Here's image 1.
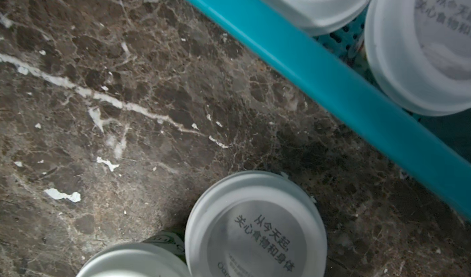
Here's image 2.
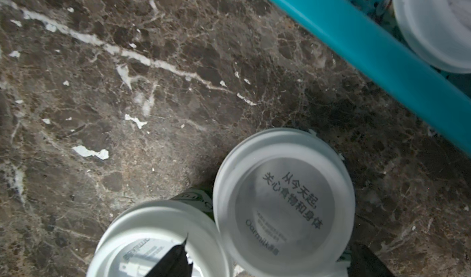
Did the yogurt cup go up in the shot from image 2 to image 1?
No.

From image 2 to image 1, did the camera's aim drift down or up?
Up.

